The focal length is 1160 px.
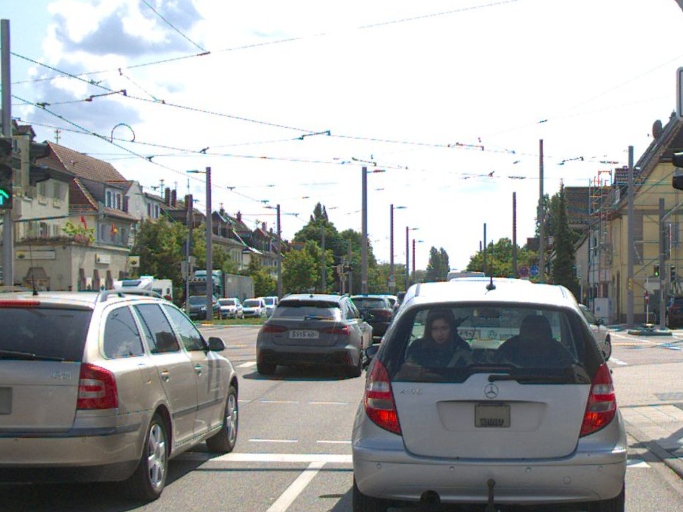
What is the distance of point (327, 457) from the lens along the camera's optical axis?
1069cm

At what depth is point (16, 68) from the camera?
1244 cm

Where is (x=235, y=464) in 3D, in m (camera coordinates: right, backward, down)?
(-0.91, -10.25, 1.73)

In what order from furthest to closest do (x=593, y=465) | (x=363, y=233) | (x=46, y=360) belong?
(x=363, y=233), (x=46, y=360), (x=593, y=465)

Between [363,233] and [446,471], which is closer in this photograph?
[446,471]

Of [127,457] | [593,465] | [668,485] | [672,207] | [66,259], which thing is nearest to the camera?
[593,465]

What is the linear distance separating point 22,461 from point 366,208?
6262 cm

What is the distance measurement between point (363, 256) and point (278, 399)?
52691 millimetres

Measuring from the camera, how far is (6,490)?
7.31 metres

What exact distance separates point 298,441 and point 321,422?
1840mm

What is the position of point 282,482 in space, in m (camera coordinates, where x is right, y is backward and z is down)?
(-0.47, -9.38, 1.73)

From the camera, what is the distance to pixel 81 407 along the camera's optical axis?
24.5 ft

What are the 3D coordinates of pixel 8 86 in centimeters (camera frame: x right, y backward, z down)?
(-394, -1460, -192)

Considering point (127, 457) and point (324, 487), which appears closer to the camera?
point (127, 457)

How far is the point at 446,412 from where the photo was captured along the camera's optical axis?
678 centimetres

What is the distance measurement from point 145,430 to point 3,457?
1.25 meters

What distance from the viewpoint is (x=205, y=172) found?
70.4 meters

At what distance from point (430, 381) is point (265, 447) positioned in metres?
4.89

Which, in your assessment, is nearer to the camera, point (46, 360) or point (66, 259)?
point (46, 360)

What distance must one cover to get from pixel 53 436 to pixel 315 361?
45.0 feet

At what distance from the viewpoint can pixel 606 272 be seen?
72.1m

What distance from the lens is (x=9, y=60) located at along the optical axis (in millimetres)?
14595

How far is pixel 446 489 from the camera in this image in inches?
264
